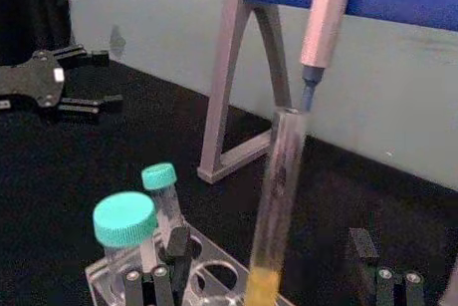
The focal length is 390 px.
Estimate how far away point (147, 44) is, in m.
0.783
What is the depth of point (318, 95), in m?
0.535
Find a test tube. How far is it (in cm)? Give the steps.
Pixel: (290, 123)
Opposite edges: (257, 212), (290, 217)
Size in the image = √((290 - 257)² + (217 - 212)²) = 33 px
True size ≈ 1.8 cm
Distance = focal length · true size / size in the image = 390 · 1.8 / 33 = 21.3 cm
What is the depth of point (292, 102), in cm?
56.6
